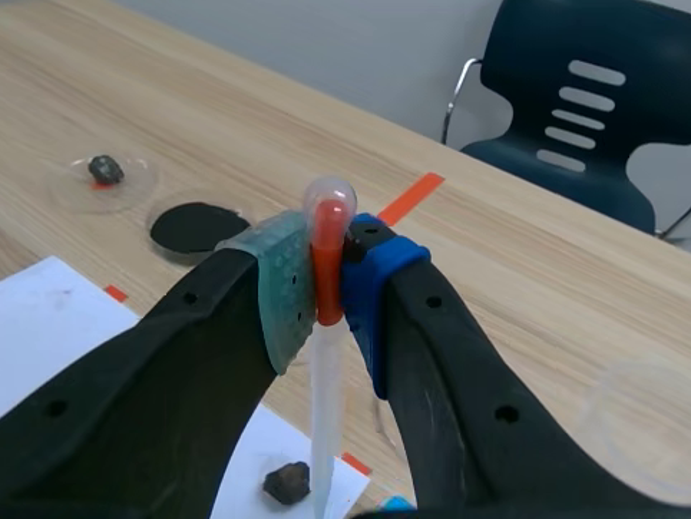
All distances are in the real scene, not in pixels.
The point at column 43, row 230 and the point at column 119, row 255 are 2.8 in apart.
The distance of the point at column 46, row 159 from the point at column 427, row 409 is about 21.9 in.
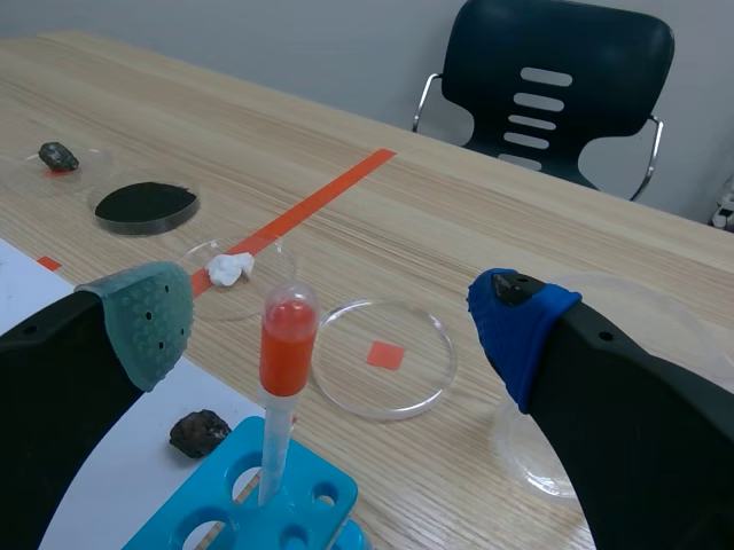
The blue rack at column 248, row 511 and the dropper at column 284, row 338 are 3.3 in apart.
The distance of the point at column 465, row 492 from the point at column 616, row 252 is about 10.4 in.
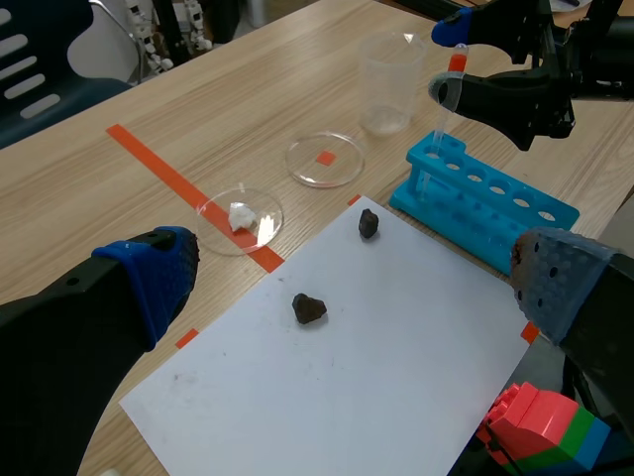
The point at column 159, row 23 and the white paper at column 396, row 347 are 78.4 in apart.
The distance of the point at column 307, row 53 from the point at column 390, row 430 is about 21.9 in.
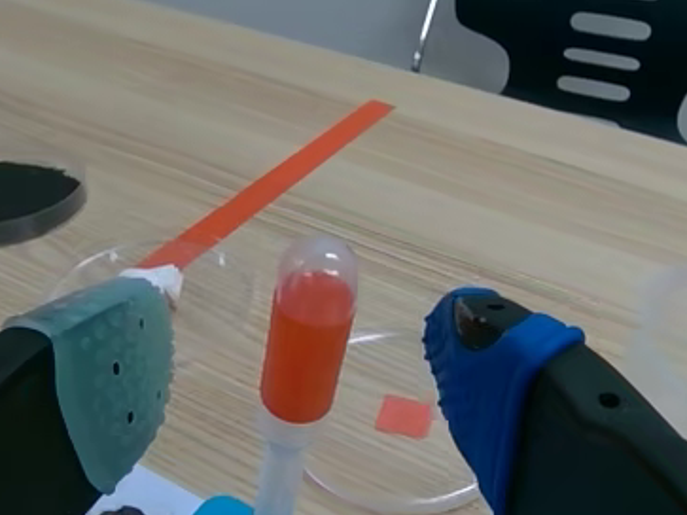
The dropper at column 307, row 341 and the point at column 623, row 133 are 17.8 in apart.
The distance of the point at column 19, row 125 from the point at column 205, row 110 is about 4.5 in.
